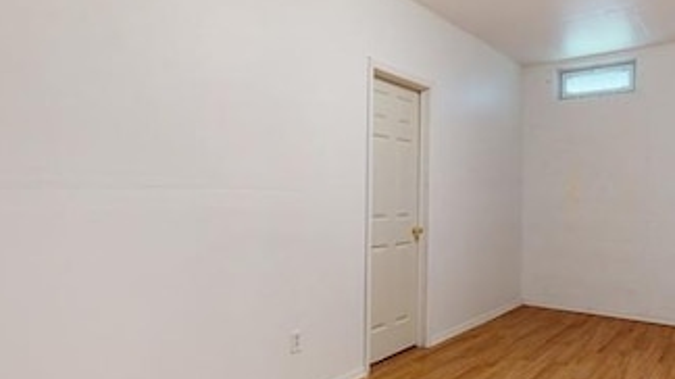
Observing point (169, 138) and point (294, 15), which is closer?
point (169, 138)

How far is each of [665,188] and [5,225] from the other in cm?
557

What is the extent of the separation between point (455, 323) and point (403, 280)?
3.06 feet

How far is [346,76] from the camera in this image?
3370mm

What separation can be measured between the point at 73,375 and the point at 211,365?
2.24 feet

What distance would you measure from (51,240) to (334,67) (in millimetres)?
1982

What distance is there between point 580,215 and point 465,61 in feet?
7.39

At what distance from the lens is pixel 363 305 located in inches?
139

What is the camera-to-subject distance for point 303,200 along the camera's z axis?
3.05 m

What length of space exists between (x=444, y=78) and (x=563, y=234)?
8.29 ft

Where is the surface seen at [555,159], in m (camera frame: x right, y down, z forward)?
(2.46, -0.34, 5.78)

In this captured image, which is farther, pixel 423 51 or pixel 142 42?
pixel 423 51

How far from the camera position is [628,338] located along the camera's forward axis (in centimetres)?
460

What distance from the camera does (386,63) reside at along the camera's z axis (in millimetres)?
3738

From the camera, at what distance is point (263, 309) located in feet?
9.18

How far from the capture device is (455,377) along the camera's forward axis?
11.6ft

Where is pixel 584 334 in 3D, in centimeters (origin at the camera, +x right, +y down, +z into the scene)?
(229, 135, 473)

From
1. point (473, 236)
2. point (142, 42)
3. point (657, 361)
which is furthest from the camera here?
point (473, 236)

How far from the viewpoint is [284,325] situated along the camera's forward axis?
2.92 meters

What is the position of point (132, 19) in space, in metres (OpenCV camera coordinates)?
(-0.89, -0.73, 2.18)

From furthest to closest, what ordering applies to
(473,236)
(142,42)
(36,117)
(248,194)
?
(473,236) > (248,194) > (142,42) > (36,117)

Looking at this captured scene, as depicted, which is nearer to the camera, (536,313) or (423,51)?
(423,51)

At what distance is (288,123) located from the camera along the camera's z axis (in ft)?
9.65
